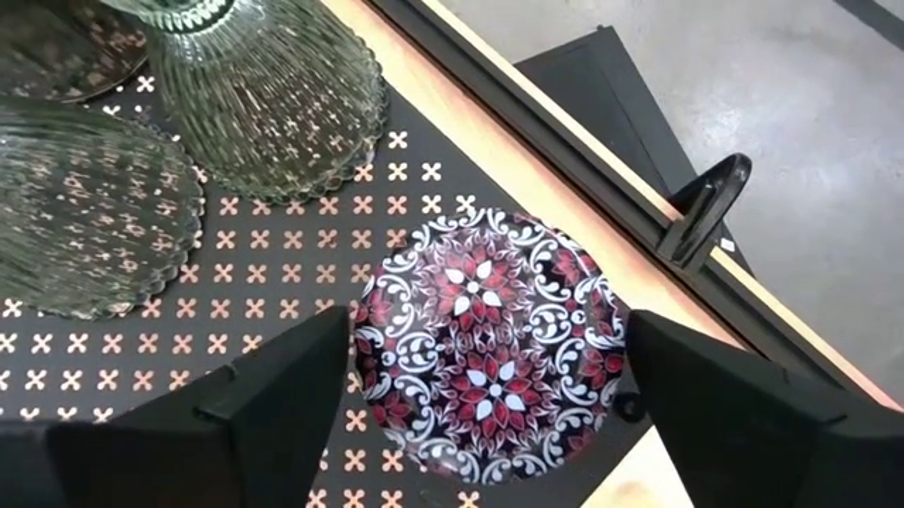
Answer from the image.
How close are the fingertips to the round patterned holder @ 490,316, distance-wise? ~0.010 m.
